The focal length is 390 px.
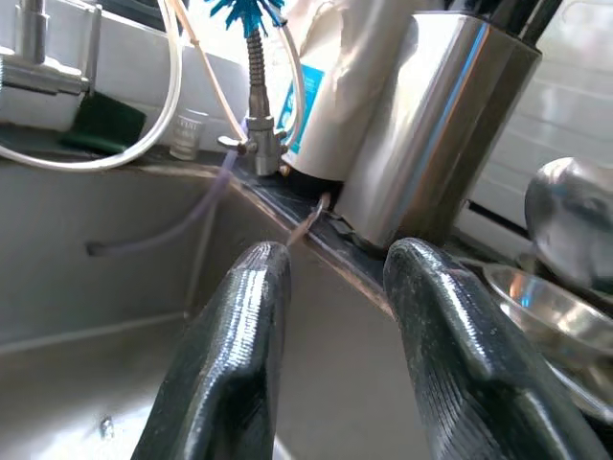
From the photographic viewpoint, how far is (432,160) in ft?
1.237

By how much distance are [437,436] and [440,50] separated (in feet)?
1.181

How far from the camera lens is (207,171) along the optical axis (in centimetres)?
47.3

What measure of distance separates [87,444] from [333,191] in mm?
374

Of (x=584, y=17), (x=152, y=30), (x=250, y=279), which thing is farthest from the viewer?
(x=584, y=17)

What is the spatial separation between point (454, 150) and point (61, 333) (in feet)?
1.605

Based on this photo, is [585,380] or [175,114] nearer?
[585,380]

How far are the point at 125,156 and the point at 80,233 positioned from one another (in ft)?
0.324

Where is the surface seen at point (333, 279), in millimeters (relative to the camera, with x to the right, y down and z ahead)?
(22, 46, 365)

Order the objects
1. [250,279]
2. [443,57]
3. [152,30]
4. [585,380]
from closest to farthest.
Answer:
[250,279] < [585,380] < [443,57] < [152,30]

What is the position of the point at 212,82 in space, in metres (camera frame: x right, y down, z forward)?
(-0.104, -0.157, 0.400)

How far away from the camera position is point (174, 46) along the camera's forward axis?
1.395 ft

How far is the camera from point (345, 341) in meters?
0.351

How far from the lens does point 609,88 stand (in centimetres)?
54.3

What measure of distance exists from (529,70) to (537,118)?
0.275m

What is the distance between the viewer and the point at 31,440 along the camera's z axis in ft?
1.157

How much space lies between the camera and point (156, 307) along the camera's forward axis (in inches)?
20.50

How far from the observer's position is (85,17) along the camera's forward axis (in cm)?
34.7

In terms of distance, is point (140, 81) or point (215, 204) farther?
point (215, 204)

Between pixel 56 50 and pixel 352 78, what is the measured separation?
28.3 centimetres

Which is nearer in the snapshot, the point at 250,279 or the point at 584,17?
the point at 250,279

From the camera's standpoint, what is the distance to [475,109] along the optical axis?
0.366 metres

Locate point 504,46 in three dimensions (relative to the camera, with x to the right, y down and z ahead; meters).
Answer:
(0.178, -0.171, 0.348)
